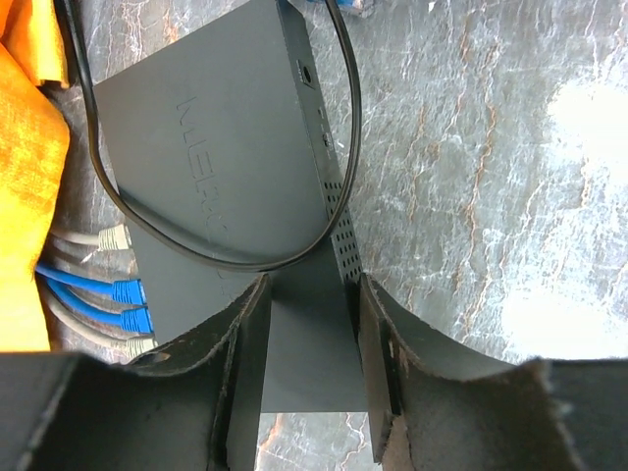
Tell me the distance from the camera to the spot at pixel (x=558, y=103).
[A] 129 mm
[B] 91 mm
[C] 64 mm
A
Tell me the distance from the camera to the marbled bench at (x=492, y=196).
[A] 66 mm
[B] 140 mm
B
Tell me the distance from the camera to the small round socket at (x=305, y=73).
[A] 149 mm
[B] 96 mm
A
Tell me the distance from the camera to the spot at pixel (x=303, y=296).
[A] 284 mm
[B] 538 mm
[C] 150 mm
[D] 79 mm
C
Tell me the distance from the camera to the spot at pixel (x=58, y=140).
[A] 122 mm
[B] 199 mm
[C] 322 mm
B
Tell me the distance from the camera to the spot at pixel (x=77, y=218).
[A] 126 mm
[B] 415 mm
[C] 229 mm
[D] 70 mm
C
